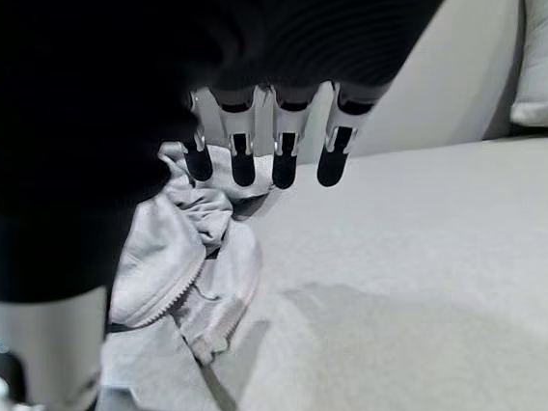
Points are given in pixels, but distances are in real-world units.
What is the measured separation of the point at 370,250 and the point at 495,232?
116mm

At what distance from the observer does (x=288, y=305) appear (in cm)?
23.9

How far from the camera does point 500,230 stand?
1.002 feet

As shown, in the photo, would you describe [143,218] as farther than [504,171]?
No

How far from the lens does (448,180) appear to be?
0.436m

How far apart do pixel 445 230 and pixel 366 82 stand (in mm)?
276

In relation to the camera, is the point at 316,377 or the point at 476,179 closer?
the point at 316,377

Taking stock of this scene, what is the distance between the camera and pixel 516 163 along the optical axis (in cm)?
46.4

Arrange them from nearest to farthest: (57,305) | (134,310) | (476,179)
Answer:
(57,305), (134,310), (476,179)

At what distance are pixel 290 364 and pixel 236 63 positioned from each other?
181 millimetres

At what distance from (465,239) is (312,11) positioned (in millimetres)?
296

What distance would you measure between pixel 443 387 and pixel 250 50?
0.635 feet

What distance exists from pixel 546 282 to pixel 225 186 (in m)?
0.303

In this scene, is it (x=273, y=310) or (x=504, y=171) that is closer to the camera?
(x=273, y=310)

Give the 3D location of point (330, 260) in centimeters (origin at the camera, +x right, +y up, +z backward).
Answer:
(5.3, -5.3, -28.8)

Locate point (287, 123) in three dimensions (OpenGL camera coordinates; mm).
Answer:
(6, 39, -151)

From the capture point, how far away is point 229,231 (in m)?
0.303

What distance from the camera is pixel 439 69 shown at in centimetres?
64.9

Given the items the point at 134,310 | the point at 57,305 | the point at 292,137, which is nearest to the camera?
the point at 57,305

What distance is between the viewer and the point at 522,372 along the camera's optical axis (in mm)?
170

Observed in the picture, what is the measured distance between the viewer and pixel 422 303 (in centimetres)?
22.8

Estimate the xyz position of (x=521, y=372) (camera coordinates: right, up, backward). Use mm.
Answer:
(136, -93, -171)

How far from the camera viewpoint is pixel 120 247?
60 mm
